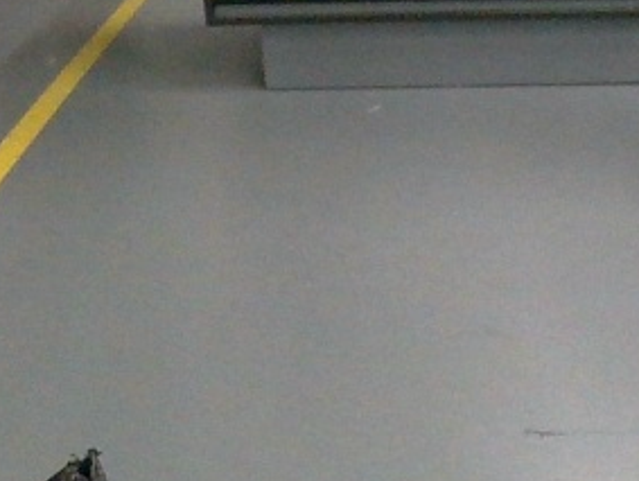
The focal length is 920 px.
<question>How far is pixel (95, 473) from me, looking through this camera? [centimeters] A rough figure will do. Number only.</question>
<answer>10</answer>
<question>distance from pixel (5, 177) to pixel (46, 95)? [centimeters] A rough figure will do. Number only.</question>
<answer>38</answer>
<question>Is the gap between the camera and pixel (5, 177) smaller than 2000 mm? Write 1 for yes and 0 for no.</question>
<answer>1</answer>
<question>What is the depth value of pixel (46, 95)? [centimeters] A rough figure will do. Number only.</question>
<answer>191</answer>
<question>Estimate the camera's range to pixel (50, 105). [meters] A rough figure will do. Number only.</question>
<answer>1.87</answer>
